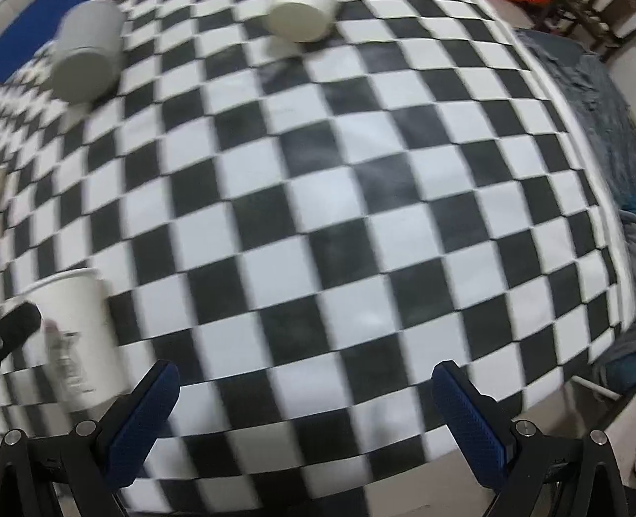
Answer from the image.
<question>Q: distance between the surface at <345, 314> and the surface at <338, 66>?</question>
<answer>0.191 m</answer>
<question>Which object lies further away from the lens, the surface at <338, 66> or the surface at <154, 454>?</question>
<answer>The surface at <338, 66></answer>
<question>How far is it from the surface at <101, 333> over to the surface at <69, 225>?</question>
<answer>0.106 m</answer>
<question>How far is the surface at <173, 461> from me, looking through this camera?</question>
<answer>0.170 m</answer>
